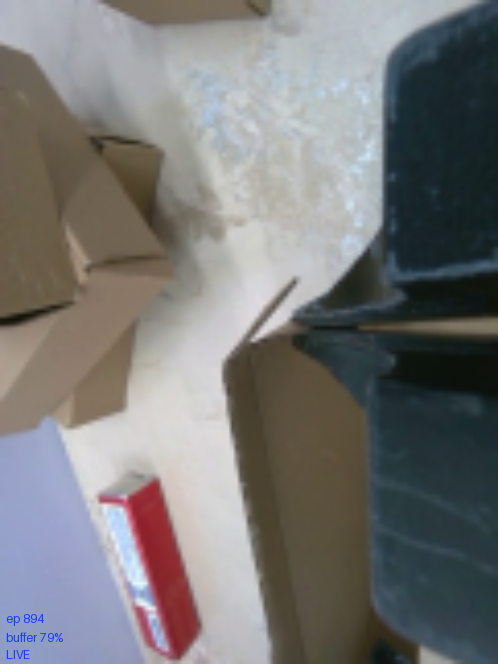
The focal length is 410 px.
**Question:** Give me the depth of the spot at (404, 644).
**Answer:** 212 mm

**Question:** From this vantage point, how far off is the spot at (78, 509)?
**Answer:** 504 mm

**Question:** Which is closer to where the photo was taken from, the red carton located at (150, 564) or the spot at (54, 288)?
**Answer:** The spot at (54, 288)

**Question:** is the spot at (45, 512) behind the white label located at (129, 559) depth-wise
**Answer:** Yes

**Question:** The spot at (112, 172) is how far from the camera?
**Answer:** 269 mm

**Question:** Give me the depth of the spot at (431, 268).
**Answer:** 32 mm

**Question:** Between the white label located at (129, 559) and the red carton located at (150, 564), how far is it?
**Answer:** 26 mm

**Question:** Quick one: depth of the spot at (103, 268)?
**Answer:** 219 mm

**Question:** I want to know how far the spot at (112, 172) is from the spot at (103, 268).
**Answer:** 88 mm

